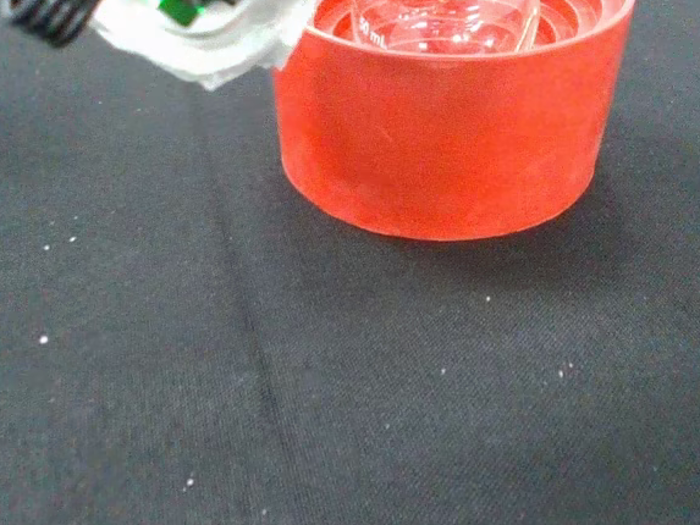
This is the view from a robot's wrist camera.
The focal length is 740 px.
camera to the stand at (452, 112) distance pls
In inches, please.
6.6 inches
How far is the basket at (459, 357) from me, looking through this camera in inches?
can't see any basket
